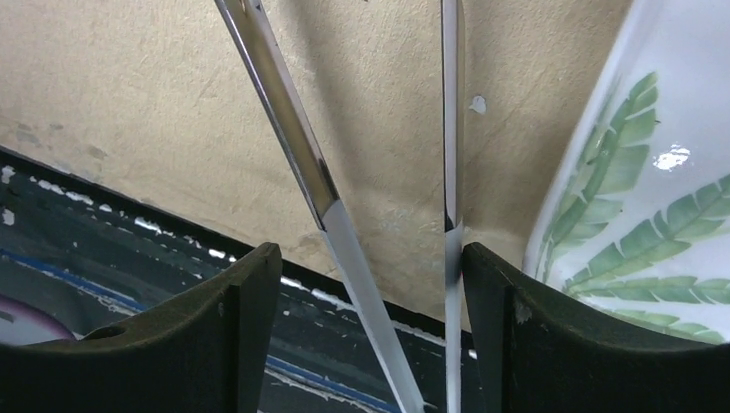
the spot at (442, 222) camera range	16.2 cm
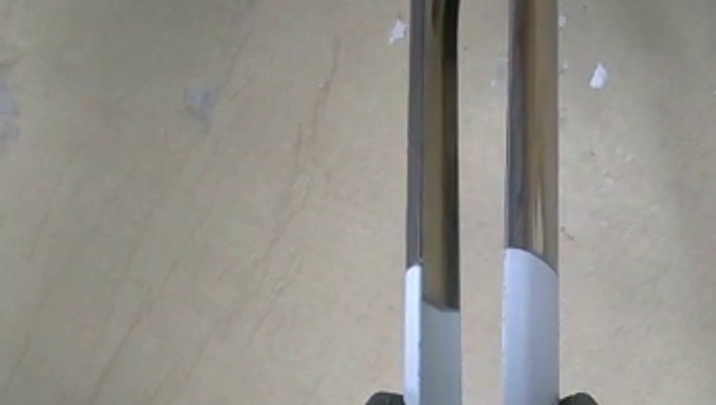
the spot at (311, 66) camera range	31.6 cm
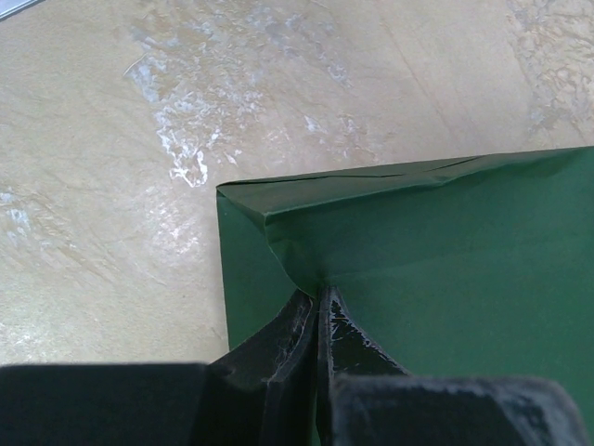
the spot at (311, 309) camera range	11.4 cm
